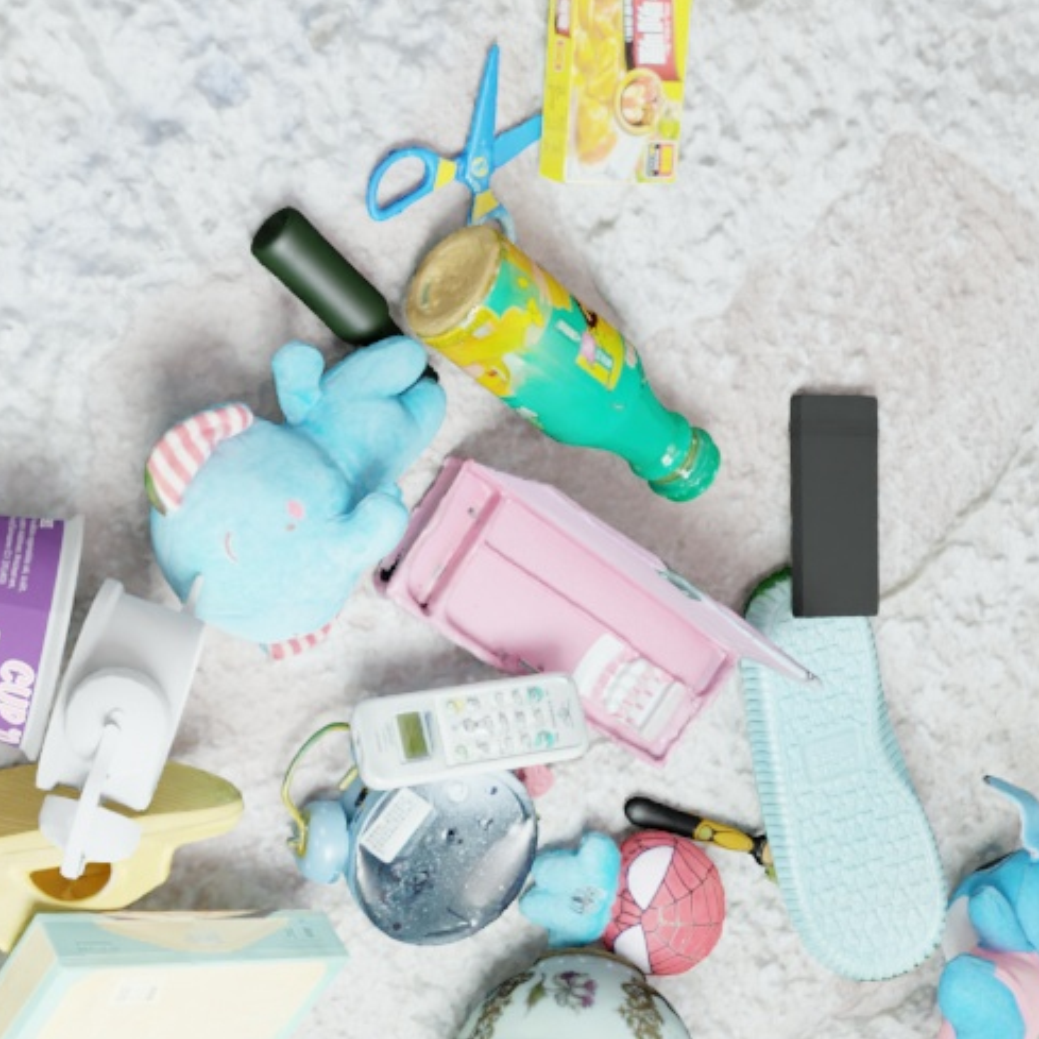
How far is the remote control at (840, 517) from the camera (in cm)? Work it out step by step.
Opposite edges: (833, 391), (835, 616)
True size parallel to the image plane ≈ 13.5 cm
Size in pixels = √((835 - 833)² + (616 - 391)²) = 225 px
Focal length ≈ 1950 px
Depth = focal length × true size / size in pixels = 1950 × 13.5 / 225 = 117.0 cm
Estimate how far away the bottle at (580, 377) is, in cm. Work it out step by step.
Opposite edges: (425, 254), (701, 493)
True size parallel to the image plane ≈ 19.8 cm
Size in pixels = √((701 - 425)² + (493 - 254)²) = 365 px
Depth = focal length × true size / size in pixels = 1950 × 19.8 / 365 = 105.8 cm
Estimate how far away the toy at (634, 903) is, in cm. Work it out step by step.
Opposite edges: (518, 903), (725, 903)
True size parallel to the image plane ≈ 12.8 cm
Size in pixels = 725 - 518 = 207 px
Depth = focal length × true size / size in pixels = 1950 × 12.8 / 207 = 120.6 cm
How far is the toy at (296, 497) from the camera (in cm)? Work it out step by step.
Opposite edges: (292, 341), (292, 656)
True size parallel to the image plane ≈ 16.1 cm
Size in pixels = 656 - 341 = 315 px
Depth = focal length × true size / size in pixels = 1950 × 16.1 / 315 = 99.7 cm
